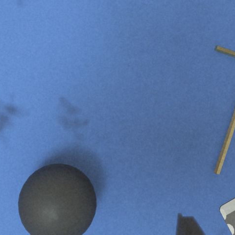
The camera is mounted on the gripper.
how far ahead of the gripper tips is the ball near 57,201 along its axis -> 59 mm.
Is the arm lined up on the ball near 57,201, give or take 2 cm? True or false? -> False.
